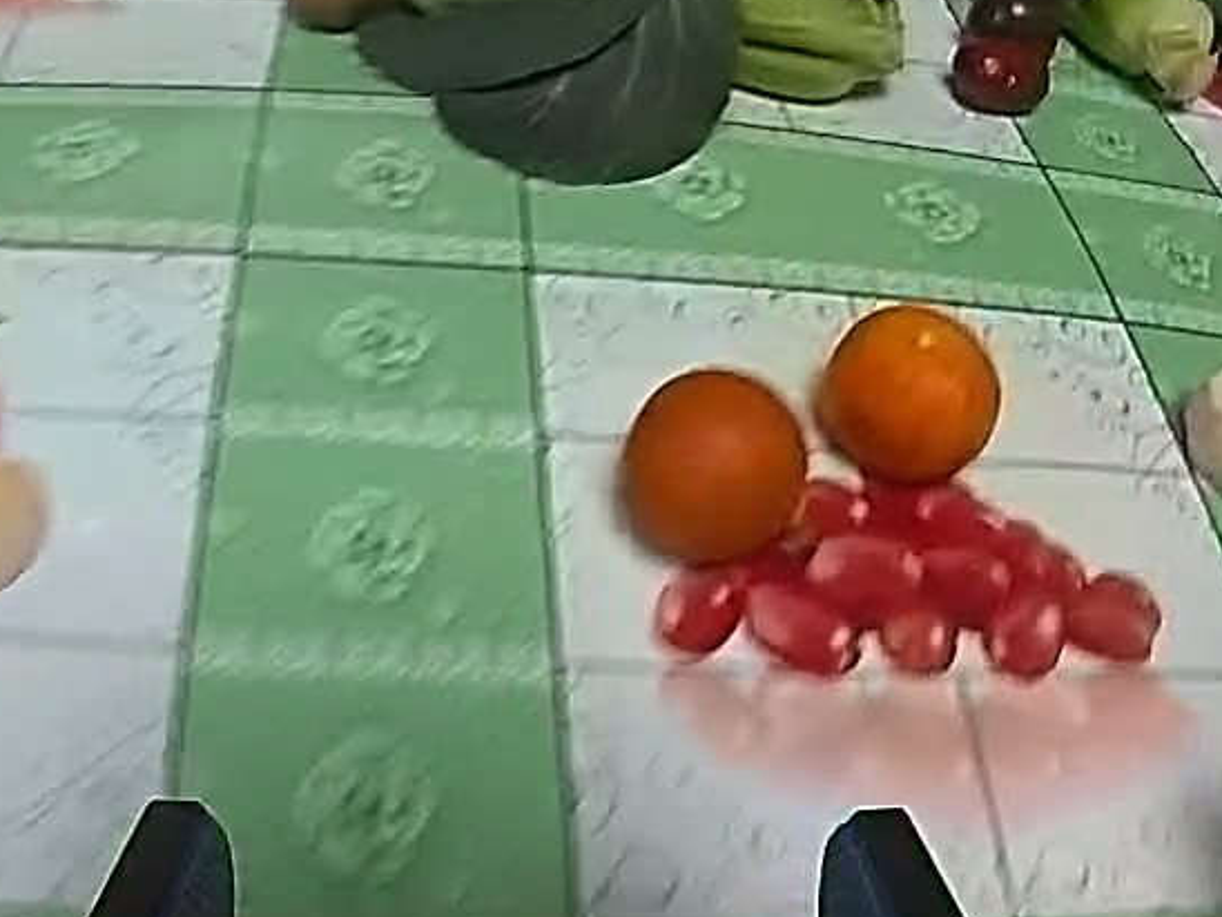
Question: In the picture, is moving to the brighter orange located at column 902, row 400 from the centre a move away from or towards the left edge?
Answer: away from

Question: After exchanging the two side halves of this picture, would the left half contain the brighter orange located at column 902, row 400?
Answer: yes

